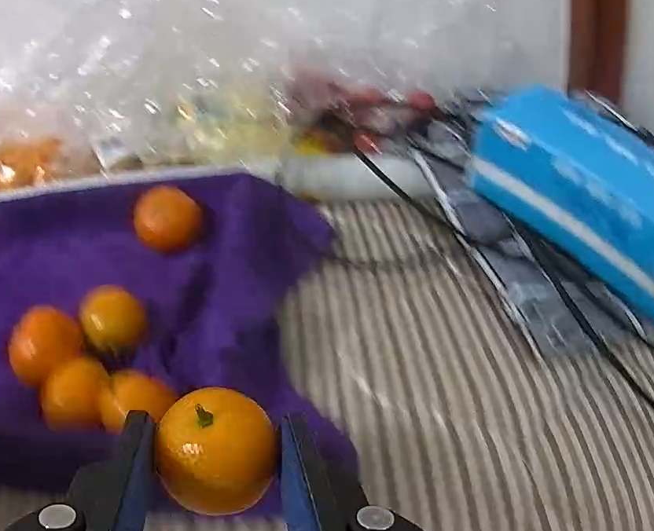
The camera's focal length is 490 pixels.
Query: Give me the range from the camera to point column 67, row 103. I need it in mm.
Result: 377 mm.
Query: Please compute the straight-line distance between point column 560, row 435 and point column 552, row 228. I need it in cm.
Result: 12.0 cm.
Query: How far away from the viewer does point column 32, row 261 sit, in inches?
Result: 11.6 in.
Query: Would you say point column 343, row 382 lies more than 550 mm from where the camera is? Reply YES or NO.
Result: NO.
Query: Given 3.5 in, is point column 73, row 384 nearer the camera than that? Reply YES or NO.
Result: NO.
